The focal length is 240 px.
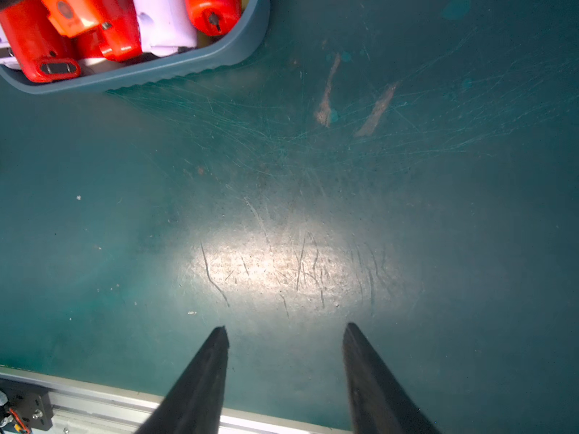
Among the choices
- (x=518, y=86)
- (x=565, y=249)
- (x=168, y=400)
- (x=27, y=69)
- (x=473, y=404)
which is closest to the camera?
(x=168, y=400)

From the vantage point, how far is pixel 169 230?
0.903 ft

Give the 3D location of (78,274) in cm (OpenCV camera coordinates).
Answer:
(-28.1, 7.1, 31.0)

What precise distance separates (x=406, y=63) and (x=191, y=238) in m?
0.264

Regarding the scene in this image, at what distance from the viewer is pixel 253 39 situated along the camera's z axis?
18.6 cm

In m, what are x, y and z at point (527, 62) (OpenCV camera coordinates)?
(0.185, -0.113, 0.196)

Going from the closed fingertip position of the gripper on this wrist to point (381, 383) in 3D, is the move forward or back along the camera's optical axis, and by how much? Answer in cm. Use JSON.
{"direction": "back", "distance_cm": 2.7}

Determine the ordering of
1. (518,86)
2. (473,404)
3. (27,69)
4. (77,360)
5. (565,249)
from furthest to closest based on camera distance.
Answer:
1. (77,360)
2. (473,404)
3. (565,249)
4. (518,86)
5. (27,69)

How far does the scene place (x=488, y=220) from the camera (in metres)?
0.226

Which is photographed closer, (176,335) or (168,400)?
(168,400)

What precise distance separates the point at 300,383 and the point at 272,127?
274 millimetres

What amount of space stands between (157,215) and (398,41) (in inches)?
11.31

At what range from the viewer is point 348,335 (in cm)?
9.4

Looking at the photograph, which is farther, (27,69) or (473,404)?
(473,404)

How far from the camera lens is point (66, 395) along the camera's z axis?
1.196 feet

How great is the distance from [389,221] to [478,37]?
0.153 m

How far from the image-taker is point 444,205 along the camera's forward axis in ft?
0.749

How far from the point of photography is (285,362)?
29.2cm

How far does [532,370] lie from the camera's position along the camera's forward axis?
251 millimetres

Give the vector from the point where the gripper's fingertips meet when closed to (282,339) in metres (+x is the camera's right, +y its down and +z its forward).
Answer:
(-0.008, 0.084, 0.189)

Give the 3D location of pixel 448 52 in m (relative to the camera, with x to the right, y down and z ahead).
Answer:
(0.128, -0.125, 0.201)

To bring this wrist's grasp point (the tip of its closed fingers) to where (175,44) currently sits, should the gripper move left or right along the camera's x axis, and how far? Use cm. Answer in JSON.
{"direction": "left", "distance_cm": 7.7}

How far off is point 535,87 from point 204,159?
29.0 cm

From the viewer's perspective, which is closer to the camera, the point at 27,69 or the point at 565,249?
the point at 27,69

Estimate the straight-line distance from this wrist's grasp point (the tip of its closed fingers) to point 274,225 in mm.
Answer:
166

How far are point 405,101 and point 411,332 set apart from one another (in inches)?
8.28

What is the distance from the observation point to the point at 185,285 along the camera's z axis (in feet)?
0.947
